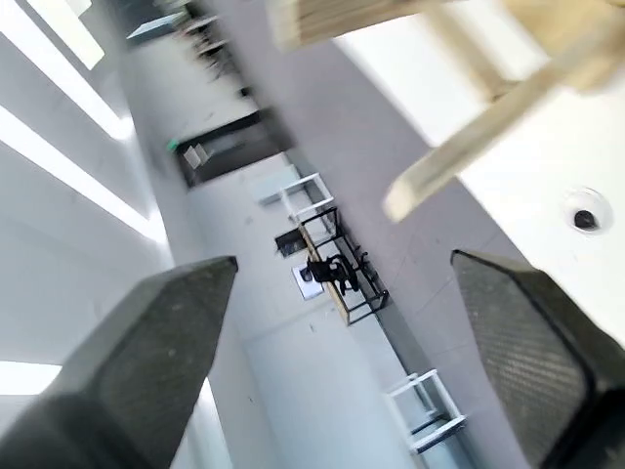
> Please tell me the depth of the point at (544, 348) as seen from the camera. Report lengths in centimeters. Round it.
~6 cm
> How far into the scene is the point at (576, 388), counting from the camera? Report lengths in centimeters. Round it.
~5 cm
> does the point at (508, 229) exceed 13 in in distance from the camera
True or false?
true
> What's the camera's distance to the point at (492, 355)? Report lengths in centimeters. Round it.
~7 cm
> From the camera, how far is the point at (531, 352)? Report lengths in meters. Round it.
~0.06 m
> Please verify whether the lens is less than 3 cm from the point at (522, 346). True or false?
false
